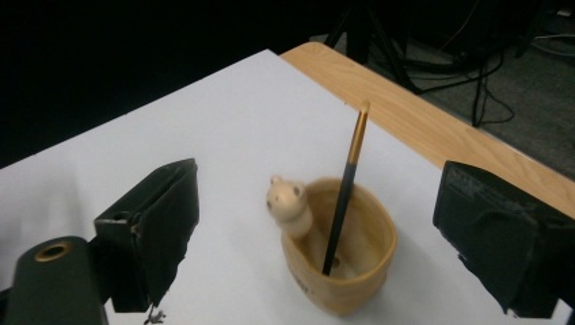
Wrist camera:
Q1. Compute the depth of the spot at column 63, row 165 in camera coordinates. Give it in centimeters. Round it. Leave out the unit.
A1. 38

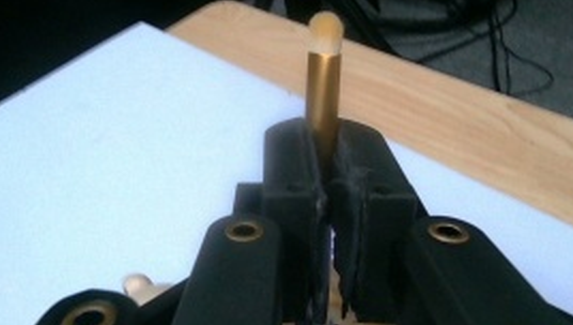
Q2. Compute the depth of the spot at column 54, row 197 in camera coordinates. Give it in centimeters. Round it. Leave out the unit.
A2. 30

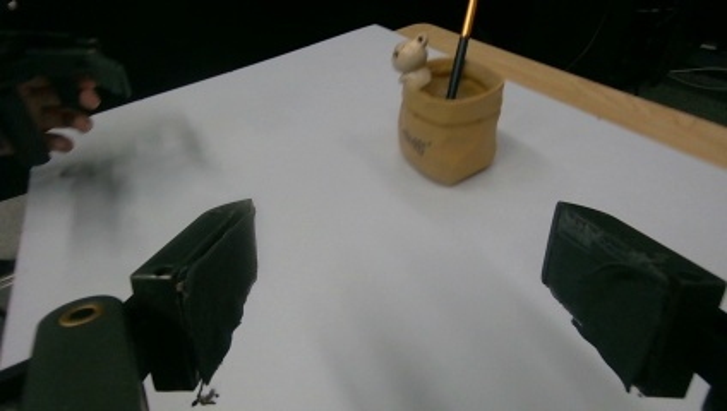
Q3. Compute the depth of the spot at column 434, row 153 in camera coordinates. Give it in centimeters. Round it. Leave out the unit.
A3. 29

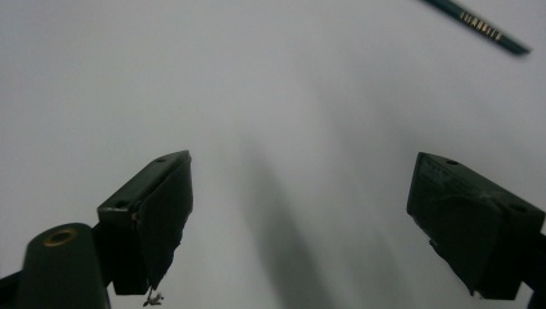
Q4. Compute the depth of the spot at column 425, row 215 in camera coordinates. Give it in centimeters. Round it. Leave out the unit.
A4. 8

